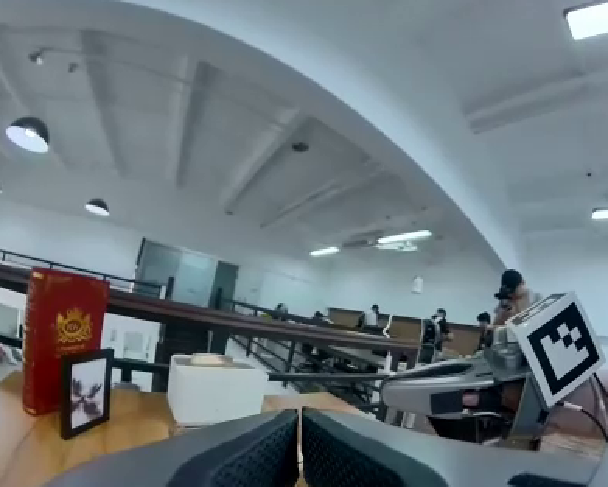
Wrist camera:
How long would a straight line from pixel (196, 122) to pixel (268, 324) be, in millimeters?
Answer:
4070 millimeters
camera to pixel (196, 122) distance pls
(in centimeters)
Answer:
372.7 centimeters
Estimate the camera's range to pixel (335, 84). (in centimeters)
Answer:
134.1 centimeters
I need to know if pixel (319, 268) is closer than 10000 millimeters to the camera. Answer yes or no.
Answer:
yes
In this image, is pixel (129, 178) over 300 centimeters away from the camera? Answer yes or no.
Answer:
yes
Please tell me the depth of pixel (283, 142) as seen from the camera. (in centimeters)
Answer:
381.3 centimeters
